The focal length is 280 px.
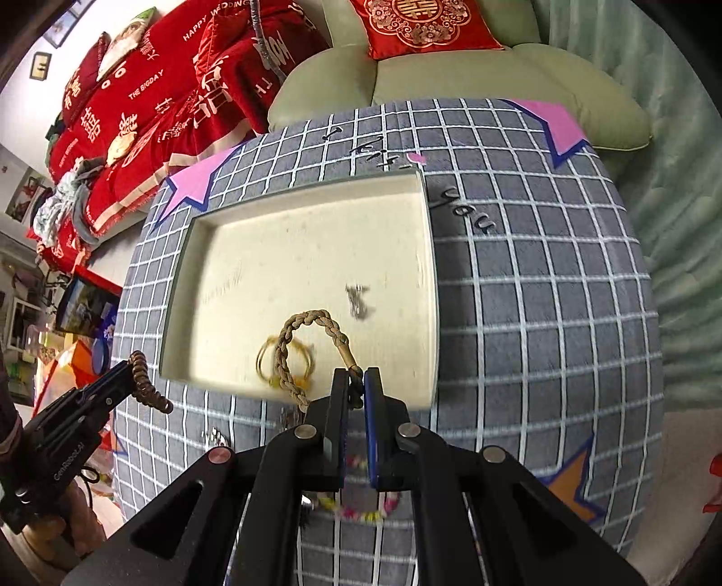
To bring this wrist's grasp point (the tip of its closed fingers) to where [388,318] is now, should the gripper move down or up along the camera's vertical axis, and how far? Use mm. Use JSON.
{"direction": "up", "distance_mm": 28}

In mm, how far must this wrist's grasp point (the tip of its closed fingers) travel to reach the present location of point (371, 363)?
106

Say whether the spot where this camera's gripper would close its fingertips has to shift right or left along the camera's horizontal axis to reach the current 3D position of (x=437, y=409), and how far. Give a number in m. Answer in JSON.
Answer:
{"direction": "right", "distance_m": 0.067}

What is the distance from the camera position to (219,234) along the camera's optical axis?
1.091ft

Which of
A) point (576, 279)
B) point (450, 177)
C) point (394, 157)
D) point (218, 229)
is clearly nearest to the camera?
point (576, 279)

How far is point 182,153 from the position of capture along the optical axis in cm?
77.1

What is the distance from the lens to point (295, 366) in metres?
0.250

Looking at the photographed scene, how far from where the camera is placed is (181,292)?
300 mm

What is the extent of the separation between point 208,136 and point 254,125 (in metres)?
0.182

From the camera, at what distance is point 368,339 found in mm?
240

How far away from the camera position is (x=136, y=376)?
5.75 inches

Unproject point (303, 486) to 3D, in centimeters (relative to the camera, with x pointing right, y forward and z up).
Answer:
(-1.4, 6.3, -4.8)

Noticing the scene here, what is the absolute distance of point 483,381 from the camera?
0.676 ft

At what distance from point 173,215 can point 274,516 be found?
502mm

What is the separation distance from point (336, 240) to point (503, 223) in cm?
17.1

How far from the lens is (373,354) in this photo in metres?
0.235

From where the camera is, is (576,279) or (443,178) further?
(443,178)

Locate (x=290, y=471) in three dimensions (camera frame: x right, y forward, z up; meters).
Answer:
(-0.016, 0.061, -0.042)

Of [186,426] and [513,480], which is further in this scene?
[186,426]

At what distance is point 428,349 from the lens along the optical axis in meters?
0.225

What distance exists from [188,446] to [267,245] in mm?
262

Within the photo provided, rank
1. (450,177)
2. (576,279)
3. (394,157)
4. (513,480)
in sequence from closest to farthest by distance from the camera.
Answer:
(513,480), (576,279), (450,177), (394,157)

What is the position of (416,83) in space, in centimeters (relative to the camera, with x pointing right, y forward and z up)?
(14.7, 48.6, 53.2)

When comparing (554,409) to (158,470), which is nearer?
(554,409)

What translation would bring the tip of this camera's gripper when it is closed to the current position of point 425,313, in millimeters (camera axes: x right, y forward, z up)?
(60, 105, 32)

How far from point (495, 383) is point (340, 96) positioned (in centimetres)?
61.7

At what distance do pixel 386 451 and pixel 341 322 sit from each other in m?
0.181
